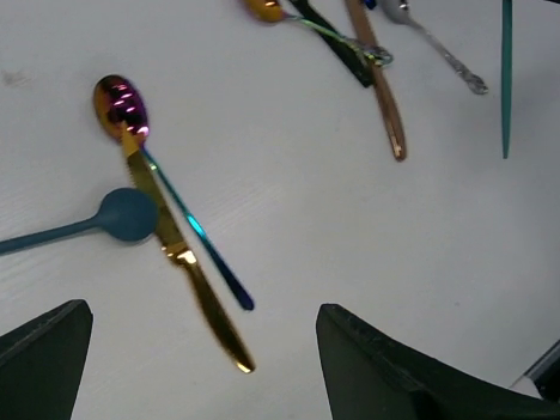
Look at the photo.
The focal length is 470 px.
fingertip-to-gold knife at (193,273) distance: 210 mm.
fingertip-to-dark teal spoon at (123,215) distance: 203 mm.
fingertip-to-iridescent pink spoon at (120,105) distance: 240 mm.
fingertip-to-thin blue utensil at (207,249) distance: 218 mm.
